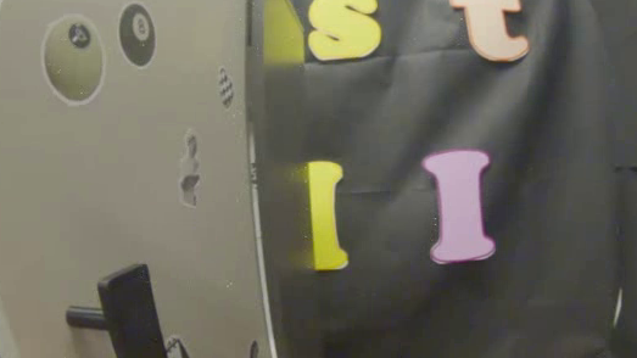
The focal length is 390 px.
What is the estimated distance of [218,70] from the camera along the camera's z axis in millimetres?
377

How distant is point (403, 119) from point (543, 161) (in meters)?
0.37

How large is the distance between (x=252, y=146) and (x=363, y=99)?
22.22 inches

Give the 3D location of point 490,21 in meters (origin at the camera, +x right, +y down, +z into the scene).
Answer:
(0.443, -0.496, 0.895)

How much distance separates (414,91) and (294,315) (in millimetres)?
684

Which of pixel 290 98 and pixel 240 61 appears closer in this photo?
pixel 240 61

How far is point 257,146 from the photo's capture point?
0.45 m

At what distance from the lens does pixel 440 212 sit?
913 millimetres

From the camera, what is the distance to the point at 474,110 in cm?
90.8

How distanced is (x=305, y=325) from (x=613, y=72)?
3.224ft

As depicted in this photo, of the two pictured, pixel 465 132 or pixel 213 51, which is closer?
pixel 213 51

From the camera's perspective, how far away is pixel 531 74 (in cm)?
86.3

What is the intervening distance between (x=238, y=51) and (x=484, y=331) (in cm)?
92.1

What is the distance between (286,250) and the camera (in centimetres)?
52.3

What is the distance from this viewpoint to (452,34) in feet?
3.02

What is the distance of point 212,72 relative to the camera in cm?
36.3

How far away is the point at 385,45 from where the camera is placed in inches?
37.57

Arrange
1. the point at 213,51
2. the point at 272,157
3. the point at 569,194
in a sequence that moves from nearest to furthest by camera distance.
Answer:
the point at 213,51 → the point at 272,157 → the point at 569,194

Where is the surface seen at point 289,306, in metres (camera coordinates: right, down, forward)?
(-0.041, 0.193, 0.496)

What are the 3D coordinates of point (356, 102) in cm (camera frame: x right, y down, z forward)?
(9.1, -21.7, 95.4)

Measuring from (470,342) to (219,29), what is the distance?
0.97 metres

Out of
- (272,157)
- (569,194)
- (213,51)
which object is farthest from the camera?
(569,194)

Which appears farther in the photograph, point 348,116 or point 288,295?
point 348,116
